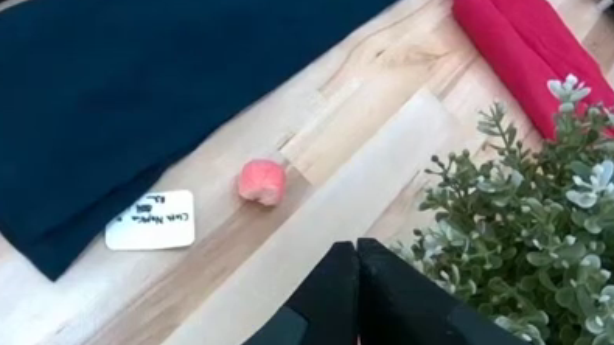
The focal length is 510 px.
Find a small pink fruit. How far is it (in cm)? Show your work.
Position in the image: (261, 182)
Endpoints: (238, 183), (285, 183)
Span in the image = 285 - 238 = 47 px
Actual span ≈ 2.9 cm
Depth = focal length * actual span / span in the image = 510 * 2.9 / 47 = 31.5 cm
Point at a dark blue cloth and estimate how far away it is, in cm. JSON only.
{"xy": [146, 62], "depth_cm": 33.2}
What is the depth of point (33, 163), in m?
0.28
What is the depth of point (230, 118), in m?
0.34
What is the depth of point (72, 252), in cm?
27.0
